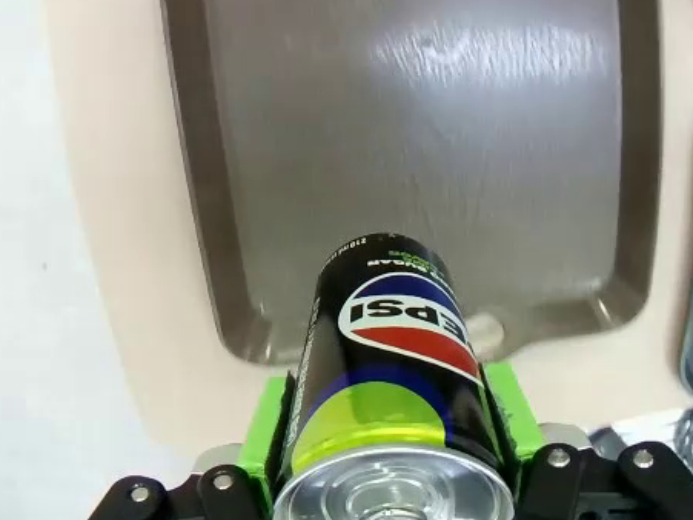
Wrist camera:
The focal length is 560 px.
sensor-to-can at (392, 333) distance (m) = 0.139
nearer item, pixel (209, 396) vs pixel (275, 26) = pixel (275, 26)
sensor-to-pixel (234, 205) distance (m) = 0.342
